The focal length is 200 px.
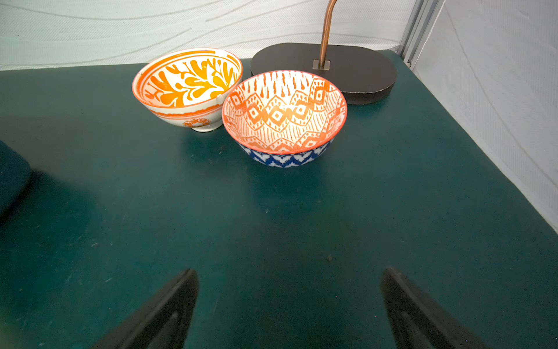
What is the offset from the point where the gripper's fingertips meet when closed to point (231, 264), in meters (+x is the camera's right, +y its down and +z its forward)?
(-0.044, 0.024, 0.071)

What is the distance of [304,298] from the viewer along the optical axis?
0.499 feet

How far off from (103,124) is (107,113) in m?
0.03

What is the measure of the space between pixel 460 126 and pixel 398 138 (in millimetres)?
100

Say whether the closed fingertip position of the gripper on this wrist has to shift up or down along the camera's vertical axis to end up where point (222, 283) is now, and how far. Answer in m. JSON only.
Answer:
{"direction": "down", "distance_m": 0.034}

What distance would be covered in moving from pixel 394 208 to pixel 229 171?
0.590 feet

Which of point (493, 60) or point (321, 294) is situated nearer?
point (321, 294)

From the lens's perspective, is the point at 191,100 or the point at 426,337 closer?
the point at 426,337

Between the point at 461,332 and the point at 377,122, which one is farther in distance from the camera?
the point at 377,122

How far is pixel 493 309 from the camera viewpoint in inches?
5.85

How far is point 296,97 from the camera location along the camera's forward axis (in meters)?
0.24

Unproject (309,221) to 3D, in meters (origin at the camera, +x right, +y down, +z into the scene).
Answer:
(0.025, 0.045, 0.189)

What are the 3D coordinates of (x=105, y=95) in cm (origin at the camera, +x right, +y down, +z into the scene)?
(-28.0, -11.1, 30.8)

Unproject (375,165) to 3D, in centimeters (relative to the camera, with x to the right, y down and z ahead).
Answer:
(10.9, -0.6, 22.9)

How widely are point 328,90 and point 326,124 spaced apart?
0.04 meters

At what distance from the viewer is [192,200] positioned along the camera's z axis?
7.96 inches

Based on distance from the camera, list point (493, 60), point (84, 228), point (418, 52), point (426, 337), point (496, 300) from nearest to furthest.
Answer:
1. point (426, 337)
2. point (496, 300)
3. point (84, 228)
4. point (493, 60)
5. point (418, 52)

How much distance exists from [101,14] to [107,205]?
0.33 meters

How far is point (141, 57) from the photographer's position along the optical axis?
0.38m

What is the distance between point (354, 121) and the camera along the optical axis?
0.27 metres

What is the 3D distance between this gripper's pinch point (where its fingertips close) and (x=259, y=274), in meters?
0.08

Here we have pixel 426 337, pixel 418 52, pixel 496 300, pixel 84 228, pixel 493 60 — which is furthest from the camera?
pixel 418 52

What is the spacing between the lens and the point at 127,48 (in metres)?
0.36

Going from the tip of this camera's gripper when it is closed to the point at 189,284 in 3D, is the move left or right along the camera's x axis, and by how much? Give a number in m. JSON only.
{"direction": "left", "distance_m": 0.046}

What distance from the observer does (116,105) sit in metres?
0.29

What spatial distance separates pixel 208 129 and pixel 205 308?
189mm

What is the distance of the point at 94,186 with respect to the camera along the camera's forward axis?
0.686 feet
